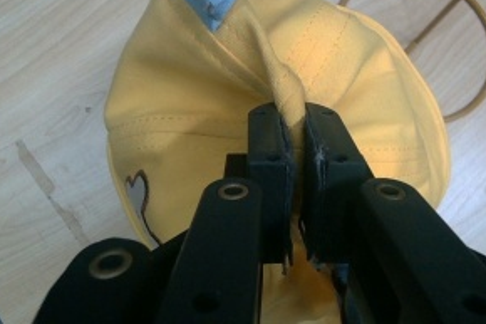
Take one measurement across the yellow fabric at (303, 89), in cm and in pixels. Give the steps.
Physical size ~ 14.1 cm
Endpoints: (105, 117), (417, 74)
Apparent size = sqrt((417 - 105)**2 + (117 - 74)**2) = 315 px
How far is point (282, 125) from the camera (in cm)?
10.1
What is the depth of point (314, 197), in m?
0.083
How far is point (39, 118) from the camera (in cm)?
31.4
